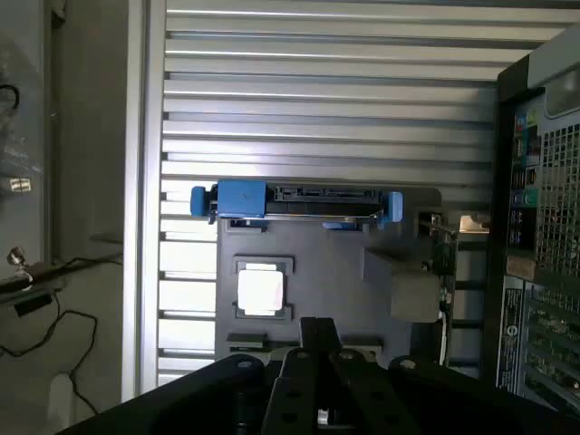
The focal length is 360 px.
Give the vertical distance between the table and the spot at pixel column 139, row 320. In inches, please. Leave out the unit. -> 0.0
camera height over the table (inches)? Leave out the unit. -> 13.9
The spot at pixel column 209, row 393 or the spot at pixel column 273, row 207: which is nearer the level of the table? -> spot at pixel column 273, row 207
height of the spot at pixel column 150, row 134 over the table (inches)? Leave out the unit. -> 0.0
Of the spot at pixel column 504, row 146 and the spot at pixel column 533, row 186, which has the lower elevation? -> spot at pixel column 504, row 146
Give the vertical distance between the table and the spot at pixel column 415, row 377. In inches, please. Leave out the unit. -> 10.2
